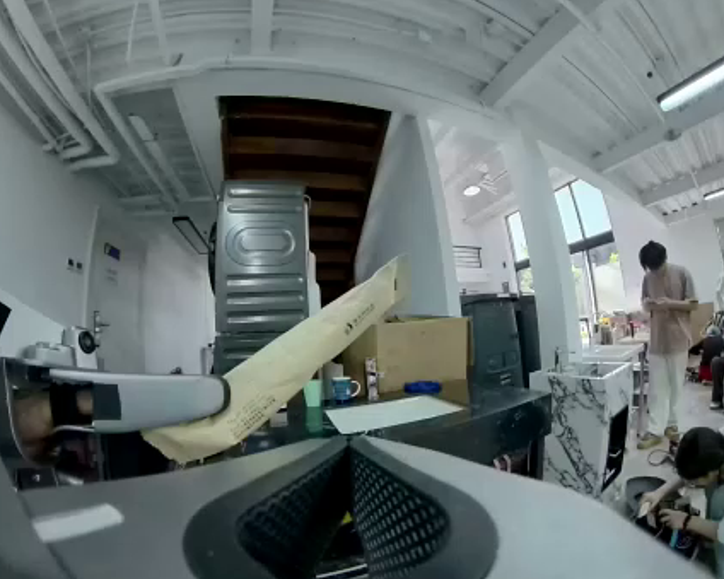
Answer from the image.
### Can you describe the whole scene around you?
You are in a bright indoor space with white walls, exposed ceiling pipes and the underside of a brown staircase ahead. A dark table in front of you holds a cardboard box, a mug and a white sheet, with a tall grey metal object standing behind it. On the right, one person stands looking down while another is crouched low near the floor, with tall windows in the background.

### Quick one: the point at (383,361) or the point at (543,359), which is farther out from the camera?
point at (543,359)

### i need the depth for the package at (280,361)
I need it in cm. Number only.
15

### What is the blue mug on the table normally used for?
Drinking beverages.

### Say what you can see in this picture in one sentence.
A gripper holds a long tan paper package over a dark table in a white-walled room, with a cardboard box and a mug behind it and people off to the right.

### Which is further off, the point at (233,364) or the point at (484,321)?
point at (484,321)

